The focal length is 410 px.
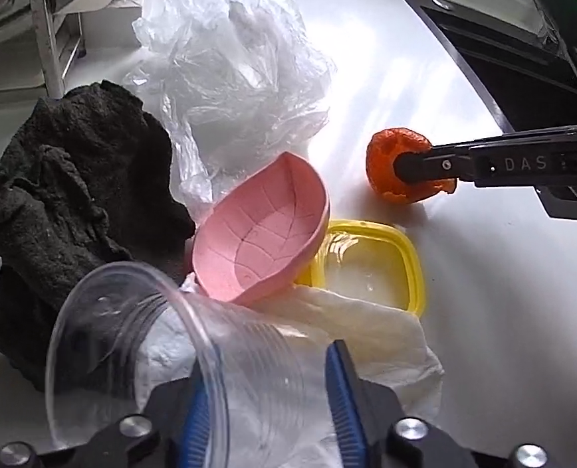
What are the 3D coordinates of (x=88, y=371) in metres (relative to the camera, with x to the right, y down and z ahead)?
(-0.070, 0.048, 0.125)

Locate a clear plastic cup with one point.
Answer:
[141, 335]

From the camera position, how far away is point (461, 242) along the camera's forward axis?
0.826ft

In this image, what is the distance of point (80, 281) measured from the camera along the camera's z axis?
0.387 feet

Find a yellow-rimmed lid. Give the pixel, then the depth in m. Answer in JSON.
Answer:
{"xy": [373, 269], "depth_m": 0.218}

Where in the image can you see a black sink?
[506,70]

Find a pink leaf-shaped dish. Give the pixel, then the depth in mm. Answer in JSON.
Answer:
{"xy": [254, 235], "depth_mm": 213}

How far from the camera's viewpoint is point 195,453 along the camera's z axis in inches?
2.94

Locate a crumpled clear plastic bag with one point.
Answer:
(234,70)

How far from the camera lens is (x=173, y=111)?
0.688 ft

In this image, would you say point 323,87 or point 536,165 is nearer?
point 536,165

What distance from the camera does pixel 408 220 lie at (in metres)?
0.25

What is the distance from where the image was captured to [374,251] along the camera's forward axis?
0.713 ft

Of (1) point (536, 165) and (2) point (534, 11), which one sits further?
(2) point (534, 11)

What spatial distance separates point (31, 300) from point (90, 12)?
25.3 cm

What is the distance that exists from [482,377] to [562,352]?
80mm

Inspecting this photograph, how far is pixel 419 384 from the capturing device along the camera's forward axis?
17.8 cm

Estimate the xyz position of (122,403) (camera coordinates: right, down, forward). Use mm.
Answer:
(-59, 60, 128)

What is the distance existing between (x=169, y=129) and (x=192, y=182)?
45 mm

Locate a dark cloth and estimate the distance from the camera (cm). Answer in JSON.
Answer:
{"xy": [68, 216], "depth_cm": 12.9}

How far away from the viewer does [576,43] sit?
0.432ft

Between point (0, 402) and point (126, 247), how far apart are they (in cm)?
9.9
